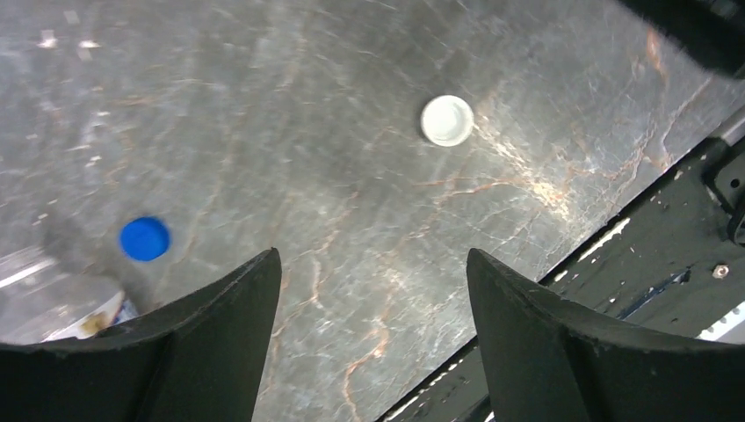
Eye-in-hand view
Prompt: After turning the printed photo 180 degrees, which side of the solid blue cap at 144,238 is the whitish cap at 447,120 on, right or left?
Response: Left.

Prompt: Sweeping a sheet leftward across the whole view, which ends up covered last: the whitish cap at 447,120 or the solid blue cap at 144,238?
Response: The solid blue cap.

